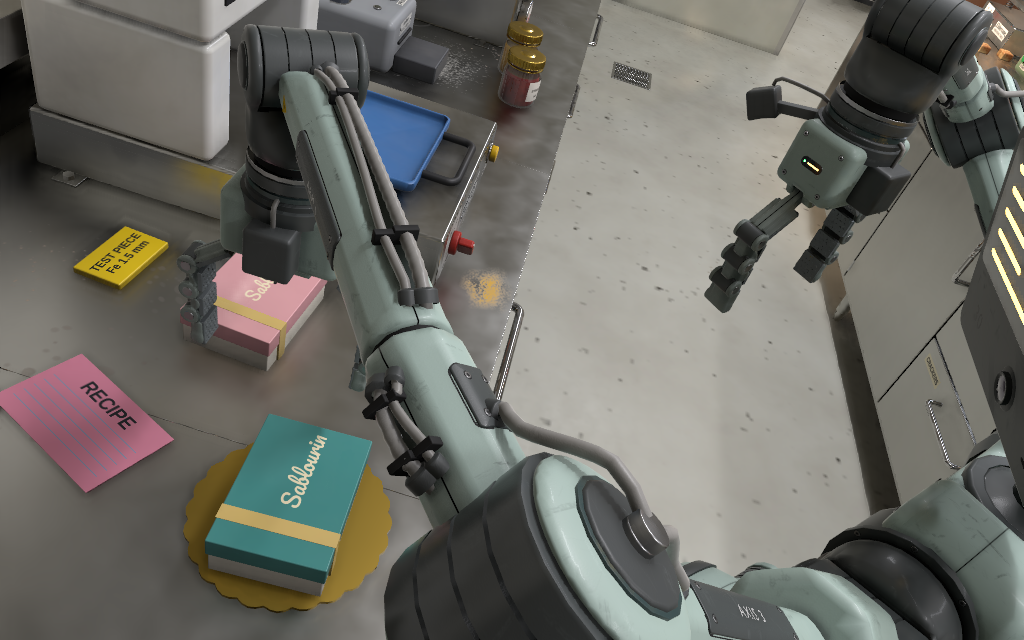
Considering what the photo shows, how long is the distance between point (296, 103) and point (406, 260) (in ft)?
0.45

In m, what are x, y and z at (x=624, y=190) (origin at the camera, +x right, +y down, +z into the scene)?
(0.429, -0.494, 2.945)

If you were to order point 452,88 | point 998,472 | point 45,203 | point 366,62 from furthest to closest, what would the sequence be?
point 452,88 > point 45,203 > point 998,472 > point 366,62

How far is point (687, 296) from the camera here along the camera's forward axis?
8.322ft

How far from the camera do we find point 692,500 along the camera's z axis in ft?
6.24

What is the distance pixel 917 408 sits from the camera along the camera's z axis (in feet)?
6.27

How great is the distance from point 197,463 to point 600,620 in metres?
0.50

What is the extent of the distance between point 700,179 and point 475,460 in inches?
120.69

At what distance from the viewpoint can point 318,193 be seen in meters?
0.37

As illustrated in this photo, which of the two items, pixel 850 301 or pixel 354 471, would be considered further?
pixel 850 301

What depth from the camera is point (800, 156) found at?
1.921 feet

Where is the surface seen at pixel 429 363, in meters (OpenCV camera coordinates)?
(-0.032, 0.017, 0.297)

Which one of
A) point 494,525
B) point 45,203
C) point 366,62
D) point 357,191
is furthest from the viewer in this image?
point 45,203

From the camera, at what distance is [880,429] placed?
2.29 m

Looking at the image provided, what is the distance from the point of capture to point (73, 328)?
70.1 cm

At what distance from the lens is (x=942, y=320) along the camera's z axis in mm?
1925

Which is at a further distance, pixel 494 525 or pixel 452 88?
pixel 452 88

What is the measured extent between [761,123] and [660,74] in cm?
56.2

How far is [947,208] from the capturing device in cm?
206.6

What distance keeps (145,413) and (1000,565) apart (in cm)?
66.0

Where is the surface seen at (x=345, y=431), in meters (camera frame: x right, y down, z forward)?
(-0.150, 0.100, 0.694)

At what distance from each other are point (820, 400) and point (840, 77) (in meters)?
1.70

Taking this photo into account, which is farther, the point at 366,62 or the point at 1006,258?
the point at 1006,258
